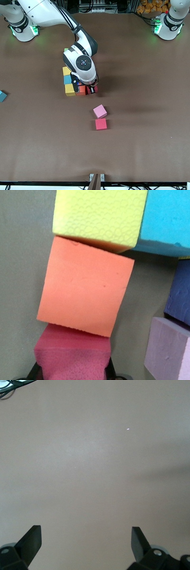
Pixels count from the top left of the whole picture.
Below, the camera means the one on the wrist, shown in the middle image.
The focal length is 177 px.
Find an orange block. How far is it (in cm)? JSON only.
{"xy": [85, 289], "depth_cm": 12.8}
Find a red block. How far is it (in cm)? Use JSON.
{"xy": [71, 372], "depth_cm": 13.0}
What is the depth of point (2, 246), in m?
0.175
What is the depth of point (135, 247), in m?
0.168
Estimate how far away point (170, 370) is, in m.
0.157
